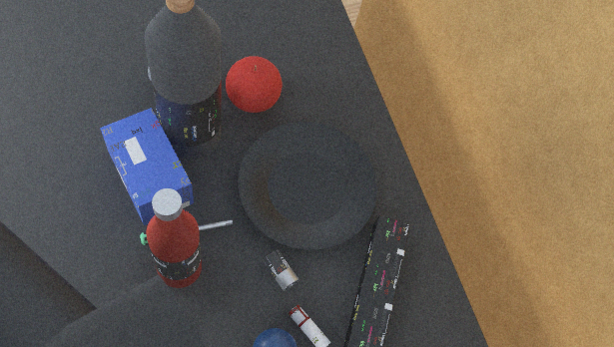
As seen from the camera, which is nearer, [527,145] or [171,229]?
[171,229]

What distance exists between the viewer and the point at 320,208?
3.078 feet

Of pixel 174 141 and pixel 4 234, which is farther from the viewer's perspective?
pixel 174 141

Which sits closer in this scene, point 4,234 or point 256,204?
point 4,234

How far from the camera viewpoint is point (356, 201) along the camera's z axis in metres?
0.942

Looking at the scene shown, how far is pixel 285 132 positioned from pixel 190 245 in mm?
282

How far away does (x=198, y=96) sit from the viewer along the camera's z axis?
80.1cm

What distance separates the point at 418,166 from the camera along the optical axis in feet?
4.279

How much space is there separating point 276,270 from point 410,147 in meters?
0.543

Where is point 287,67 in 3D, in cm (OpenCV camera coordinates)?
(-3.1, -16.8, 103.7)

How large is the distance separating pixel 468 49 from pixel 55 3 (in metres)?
0.652

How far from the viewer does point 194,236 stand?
0.750m

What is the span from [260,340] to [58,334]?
1.773 ft

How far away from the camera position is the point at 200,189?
93.2 cm

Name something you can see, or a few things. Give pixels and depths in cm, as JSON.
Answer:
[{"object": "bottle", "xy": [174, 240], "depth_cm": 72.6}, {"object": "box", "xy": [375, 294], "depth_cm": 85.7}, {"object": "battery", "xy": [281, 270], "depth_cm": 87.1}, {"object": "plate", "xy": [307, 185], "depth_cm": 95.1}]

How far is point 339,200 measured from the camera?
0.947 meters

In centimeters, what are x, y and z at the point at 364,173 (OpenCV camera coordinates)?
(8.4, 0.1, 95.7)

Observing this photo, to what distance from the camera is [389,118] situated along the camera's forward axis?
102.0 cm
